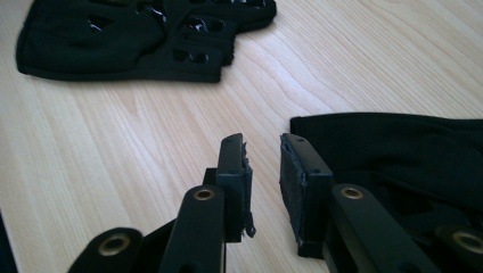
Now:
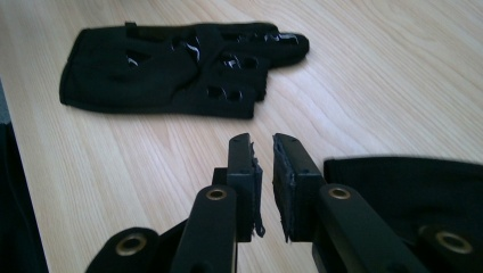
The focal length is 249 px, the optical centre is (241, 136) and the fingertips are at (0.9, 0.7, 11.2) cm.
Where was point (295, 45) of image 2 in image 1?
[262, 8]
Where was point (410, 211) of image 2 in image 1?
[371, 162]
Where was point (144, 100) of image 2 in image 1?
[107, 65]
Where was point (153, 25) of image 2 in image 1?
out of view
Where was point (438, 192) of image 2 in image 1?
[398, 145]
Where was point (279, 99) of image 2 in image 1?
[247, 63]
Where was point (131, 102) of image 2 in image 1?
[94, 68]
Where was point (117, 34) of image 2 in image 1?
out of view
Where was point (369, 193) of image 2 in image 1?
[333, 148]
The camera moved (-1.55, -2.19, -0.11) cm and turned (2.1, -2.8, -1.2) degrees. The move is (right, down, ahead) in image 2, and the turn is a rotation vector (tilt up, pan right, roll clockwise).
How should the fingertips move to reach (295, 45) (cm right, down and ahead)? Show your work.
In image 1: (262, 8)
Lens distortion: small
Without the rotation = (262, 8) rotated by (-2.1, 2.8, 1.2) degrees = (276, 19)
Shift in y = 19 − 45 = -26 px
Pixels from centre = 19 − 136 = -117 px
Depth = (focal length × move down − pixels from centre × move ahead) / shift = (249 × (-2.19) − (-117) × (-0.11)) / (-26) = (-545.31 − 12.87) / (-26) = -558.18 / (-26) = 21.5 cm
Right of the camera = (x − centre x) × depth / focal length = (295 − 241) × 21.5 / 249 = 4.7 cm
Down from the camera = (y − centre y) × depth / focal length = (45 − 136) × 21.5 / 249 = -7.9 cm
Offset = (right, down, depth) − fingertips = (4.7, -7.9, 21.5) − (0.9, 0.7, 11.2) = (3.8, -8.6, 10.3) cm
Between the fingers? no
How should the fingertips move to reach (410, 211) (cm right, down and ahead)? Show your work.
In image 1: (371, 162)
Lens distortion: small
Without the rotation = (371, 162) rotated by (-2.1, 2.8, 1.2) degrees = (387, 175)
Shift in y = 175 − 211 = -36 px
Pixels from centre = 175 − 136 = 39 px
Depth = (focal length × move down − pixels from centre × move ahead) / shift = (249 × (-2.19) − 39 × (-0.11)) / (-36) = (-545.31 − (-4.29)) / (-36) = -541.02 / (-36) = 15.0 cm
Right of the camera ≈ 10.4 cm
Down from the camera ≈ 4.6 cm
Offset = (right, down, depth) − fingertips = (10.4, 4.6, 15.0) − (0.9, 0.7, 11.2) = (9.5, 3.9, 3.8) cm
Between the fingers? no
